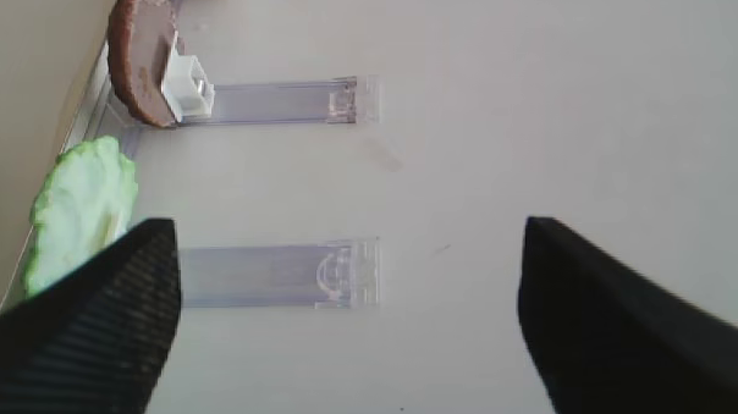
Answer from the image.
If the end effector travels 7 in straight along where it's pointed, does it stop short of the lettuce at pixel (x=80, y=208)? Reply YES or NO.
NO.
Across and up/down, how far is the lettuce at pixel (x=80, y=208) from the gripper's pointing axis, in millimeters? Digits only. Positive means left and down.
[+119, +61]
